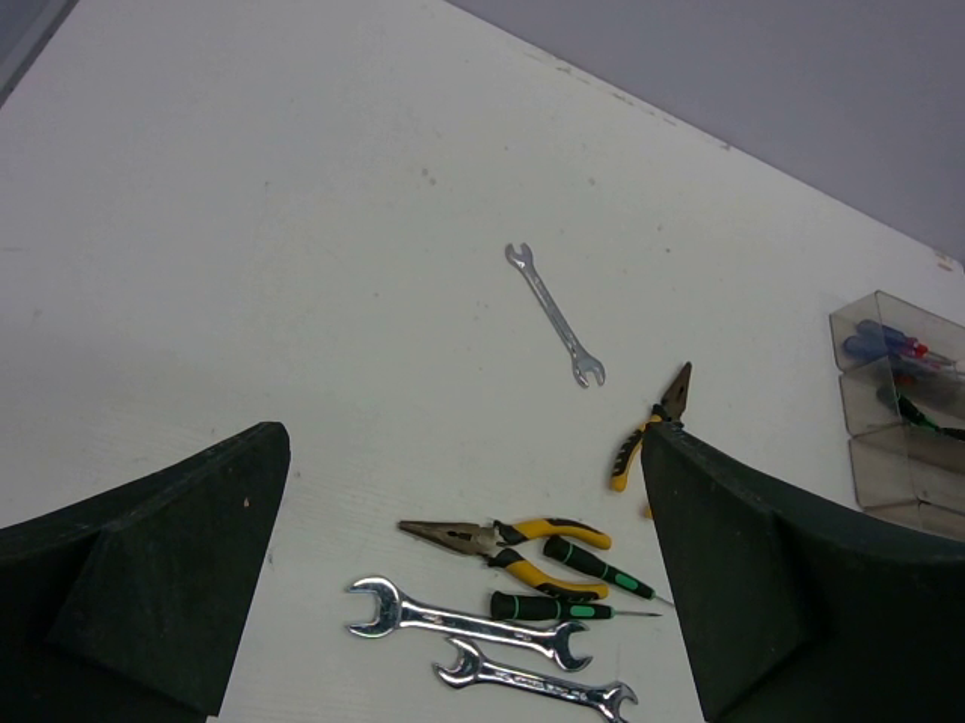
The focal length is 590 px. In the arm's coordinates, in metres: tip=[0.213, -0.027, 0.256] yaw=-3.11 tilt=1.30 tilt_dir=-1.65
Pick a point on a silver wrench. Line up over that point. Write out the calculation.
Silver wrench: pixel (474, 669)
Going straight down, the gripper lands at: (325, 544)
Offset right in the picture: about 0.104 m
Offset up in the picture: about -0.078 m
Picture right, in the arm's axes = (cos(yaw), sin(yaw)) = (cos(-3.11), sin(-3.11)) = (-1.000, -0.032)
Picture up, in the arm's axes = (-sin(yaw), cos(yaw)) = (0.032, -1.000)
Move = offset right * picture right + offset up * picture up = 0.104 * (-1.000, -0.032) + (-0.078) * (0.032, -1.000) = (-0.106, 0.075) m
Target = tip + move = (0.213, -0.027) + (-0.106, 0.075) = (0.107, 0.048) m
Distance to move = sqrt((-0.106)^2 + 0.075^2) = 0.130 m
Lined up to begin with (within 0.02 m)? 0.130 >= 0.02, so no
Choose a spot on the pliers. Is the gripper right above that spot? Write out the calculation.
Pliers: pixel (468, 538)
Going straight down, the gripper lands at: (325, 544)
Offset right in the picture: about 0.096 m
Offset up in the picture: about 0.006 m
Picture right, in the arm's axes = (cos(yaw), sin(yaw)) = (cos(-3.11), sin(-3.11)) = (-1.000, -0.032)
Picture up, in the arm's axes = (-sin(yaw), cos(yaw)) = (0.032, -1.000)
Move = offset right * picture right + offset up * picture up = 0.096 * (-1.000, -0.032) + 0.006 * (0.032, -1.000) = (-0.096, -0.009) m
Target = tip + move = (0.213, -0.027) + (-0.096, -0.009) = (0.117, -0.036) m
Distance to move = sqrt((-0.096)^2 + (-0.009)^2) = 0.096 m
Lined up (within 0.02 m)? 0.096 >= 0.02, so no
